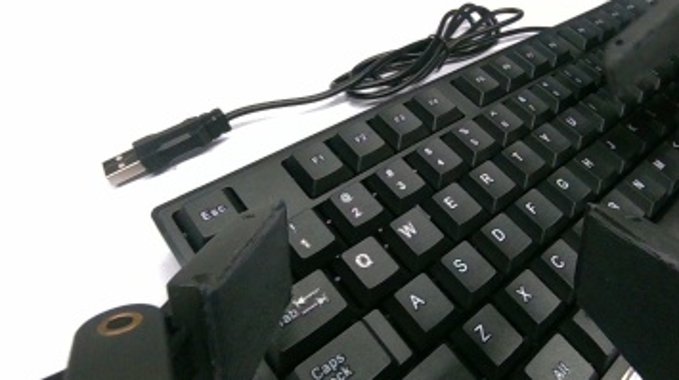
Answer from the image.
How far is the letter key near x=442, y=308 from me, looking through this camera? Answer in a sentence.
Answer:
The camera is separated from the letter key near x=442, y=308 by 12.0 centimeters.
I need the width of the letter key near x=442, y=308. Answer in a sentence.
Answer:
The letter key near x=442, y=308 is roughly 1.7 centimeters across.
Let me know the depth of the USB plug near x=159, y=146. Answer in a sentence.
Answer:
Measured from the camera, the USB plug near x=159, y=146 is 15.2 centimeters away.
